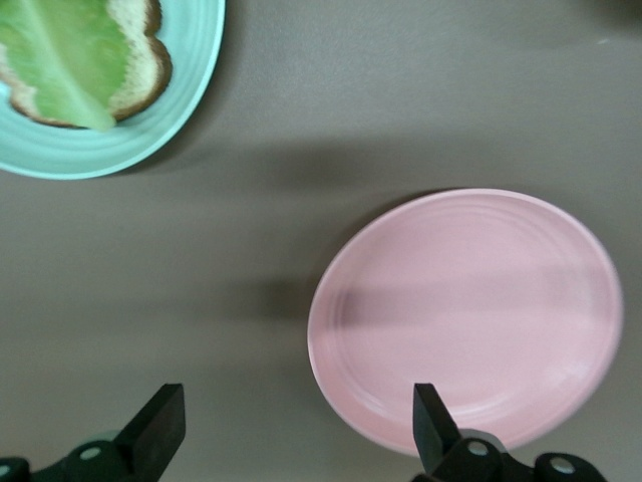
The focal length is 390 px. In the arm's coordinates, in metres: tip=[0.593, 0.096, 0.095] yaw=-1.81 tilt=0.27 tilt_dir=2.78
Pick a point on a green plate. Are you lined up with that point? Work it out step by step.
Green plate: pixel (151, 121)
Spot straight below the gripper: (313, 282)
Gap right in the picture ≈ -0.090 m
Gap up in the picture ≈ 0.107 m
Picture right, in the arm's axes = (cos(yaw), sin(yaw)) = (cos(-1.81), sin(-1.81)) = (-0.237, -0.972)
Picture up, in the arm's axes = (-sin(yaw), cos(yaw)) = (0.972, -0.237)
Move = gap right * picture right + gap up * picture up = -0.090 * (-0.237, -0.972) + 0.107 * (0.972, -0.237) = (0.125, 0.062) m
Goal = tip + move = (0.593, 0.096) + (0.125, 0.062) = (0.718, 0.158) m
Distance to move = sqrt(0.125^2 + 0.062^2) = 0.140 m
Lined up (within 0.02 m)? 0.140 >= 0.02, so no
